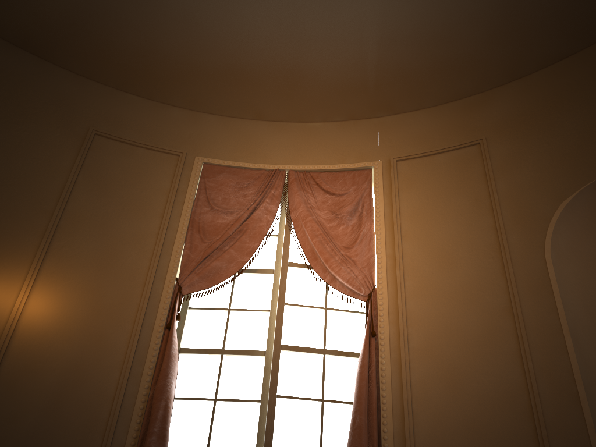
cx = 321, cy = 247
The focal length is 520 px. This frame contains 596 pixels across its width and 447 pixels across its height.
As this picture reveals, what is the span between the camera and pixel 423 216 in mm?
3537

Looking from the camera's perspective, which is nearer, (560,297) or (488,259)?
(560,297)

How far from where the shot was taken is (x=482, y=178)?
3534mm

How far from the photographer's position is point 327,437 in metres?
2.99

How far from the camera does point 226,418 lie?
3.10 m

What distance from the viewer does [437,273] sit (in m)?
3.25

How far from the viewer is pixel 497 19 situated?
11.4 ft

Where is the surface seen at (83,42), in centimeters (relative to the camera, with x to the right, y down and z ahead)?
(-173, -148, 374)

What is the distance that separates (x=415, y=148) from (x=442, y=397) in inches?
75.6

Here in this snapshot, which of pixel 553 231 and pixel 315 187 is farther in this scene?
pixel 315 187

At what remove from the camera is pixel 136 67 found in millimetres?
3906

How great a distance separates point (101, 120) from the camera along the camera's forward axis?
12.7ft

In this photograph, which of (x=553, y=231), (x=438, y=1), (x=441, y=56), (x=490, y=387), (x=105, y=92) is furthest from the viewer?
(x=105, y=92)

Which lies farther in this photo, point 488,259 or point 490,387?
point 488,259

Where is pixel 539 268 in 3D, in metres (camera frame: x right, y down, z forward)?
(1.27, 0.12, 3.00)

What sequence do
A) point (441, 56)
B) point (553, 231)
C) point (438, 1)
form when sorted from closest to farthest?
point (553, 231) → point (438, 1) → point (441, 56)

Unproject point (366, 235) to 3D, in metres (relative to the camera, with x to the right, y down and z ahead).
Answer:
(0.31, -0.08, 3.56)

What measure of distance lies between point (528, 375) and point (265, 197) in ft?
7.03

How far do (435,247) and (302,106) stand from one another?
64.9 inches

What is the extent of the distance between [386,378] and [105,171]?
7.85ft

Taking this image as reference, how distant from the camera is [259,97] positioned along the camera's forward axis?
409 centimetres

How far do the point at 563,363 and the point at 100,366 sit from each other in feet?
8.27

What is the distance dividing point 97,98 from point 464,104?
282cm
